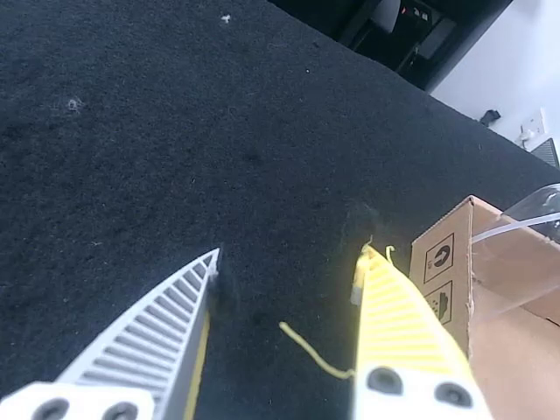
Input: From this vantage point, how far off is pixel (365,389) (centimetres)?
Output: 7.7
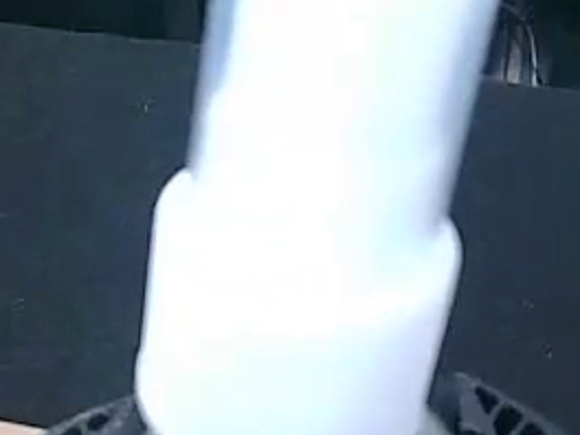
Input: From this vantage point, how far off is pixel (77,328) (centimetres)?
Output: 22.7
